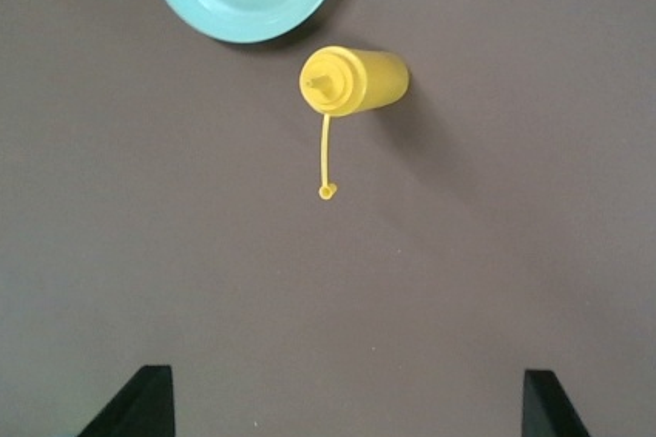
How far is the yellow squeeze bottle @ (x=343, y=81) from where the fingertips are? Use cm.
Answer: 26.0 cm
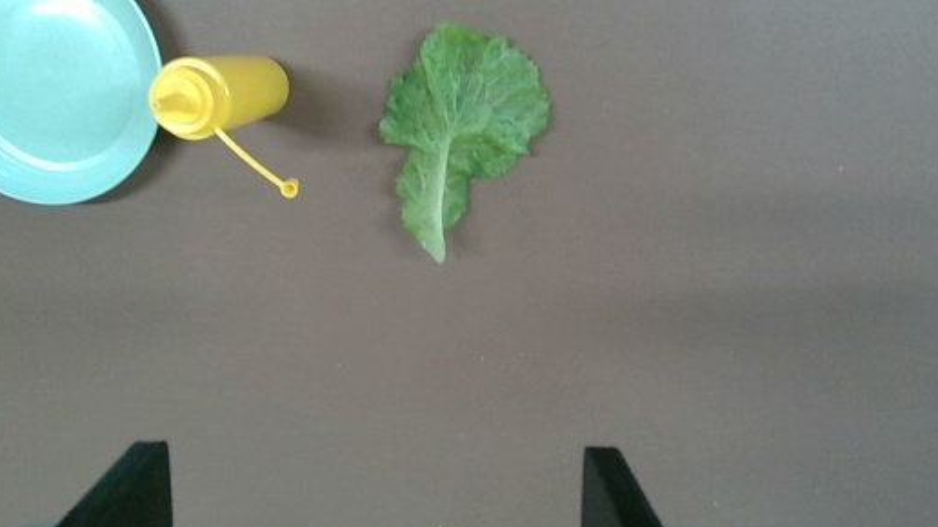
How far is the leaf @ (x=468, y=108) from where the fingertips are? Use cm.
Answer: 38.3 cm
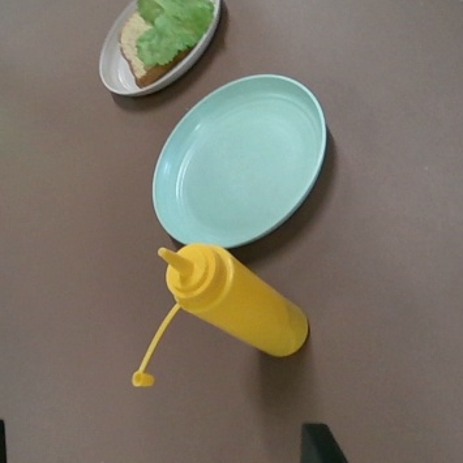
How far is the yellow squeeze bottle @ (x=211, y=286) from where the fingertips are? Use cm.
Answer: 16.0 cm
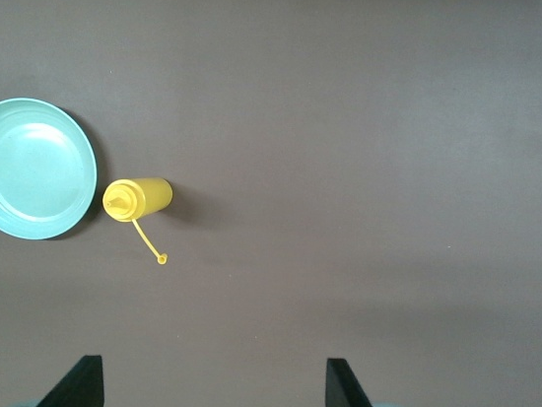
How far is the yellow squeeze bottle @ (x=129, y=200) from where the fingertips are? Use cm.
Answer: 28.6 cm
